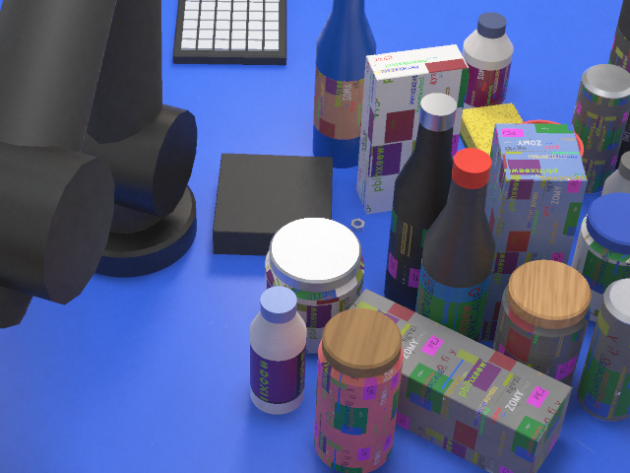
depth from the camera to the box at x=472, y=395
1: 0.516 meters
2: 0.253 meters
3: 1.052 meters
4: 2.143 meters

3

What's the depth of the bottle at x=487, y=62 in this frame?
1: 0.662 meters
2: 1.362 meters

2

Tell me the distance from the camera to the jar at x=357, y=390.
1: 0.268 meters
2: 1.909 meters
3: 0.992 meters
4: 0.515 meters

3

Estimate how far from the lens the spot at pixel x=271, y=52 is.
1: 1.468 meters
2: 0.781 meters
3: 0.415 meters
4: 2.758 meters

1

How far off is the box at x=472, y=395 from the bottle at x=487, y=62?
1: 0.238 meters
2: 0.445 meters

2

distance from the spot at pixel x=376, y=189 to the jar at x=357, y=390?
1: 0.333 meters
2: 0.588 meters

1

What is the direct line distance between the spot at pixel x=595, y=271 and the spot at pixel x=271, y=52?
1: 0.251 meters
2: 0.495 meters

2

